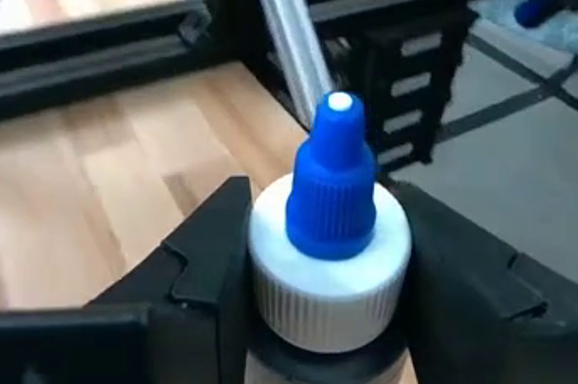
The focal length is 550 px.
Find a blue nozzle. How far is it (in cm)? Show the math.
Location: (329, 202)
Endpoints: (331, 93), (331, 258)
Size in the image = 258 - 93 = 165 px
Actual size: about 2.6 cm
Distance from the camera = focal length * actual size / size in the image = 550 * 2.6 / 165 = 8.7 cm
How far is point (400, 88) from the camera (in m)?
0.500
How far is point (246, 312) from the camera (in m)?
0.092
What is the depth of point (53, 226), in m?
0.272
